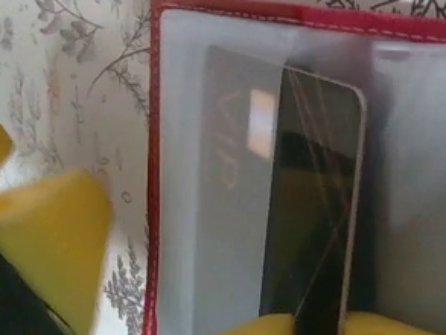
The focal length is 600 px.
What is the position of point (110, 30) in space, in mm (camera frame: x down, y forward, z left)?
(-44, 194, 36)

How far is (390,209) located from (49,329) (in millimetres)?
81

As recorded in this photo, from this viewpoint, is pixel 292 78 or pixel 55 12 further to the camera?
pixel 55 12

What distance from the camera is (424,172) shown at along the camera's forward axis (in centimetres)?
8.2

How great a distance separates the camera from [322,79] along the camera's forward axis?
0.317 ft

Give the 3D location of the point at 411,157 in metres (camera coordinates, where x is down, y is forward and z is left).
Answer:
(-0.001, 0.084, -0.027)

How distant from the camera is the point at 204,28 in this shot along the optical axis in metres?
0.14

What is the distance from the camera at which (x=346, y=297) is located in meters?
0.09

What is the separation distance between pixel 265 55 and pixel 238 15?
1.7 cm

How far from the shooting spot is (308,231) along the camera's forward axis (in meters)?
0.10

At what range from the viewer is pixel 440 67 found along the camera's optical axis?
0.08 meters

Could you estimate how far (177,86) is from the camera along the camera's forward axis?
150 millimetres

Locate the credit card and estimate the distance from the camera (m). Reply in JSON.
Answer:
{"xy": [315, 190], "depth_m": 0.099}

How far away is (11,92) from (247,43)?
21.5 cm

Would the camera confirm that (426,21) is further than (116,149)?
No

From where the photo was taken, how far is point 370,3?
97 mm

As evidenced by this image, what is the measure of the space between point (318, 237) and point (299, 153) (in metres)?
0.01

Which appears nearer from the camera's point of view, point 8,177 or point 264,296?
point 264,296
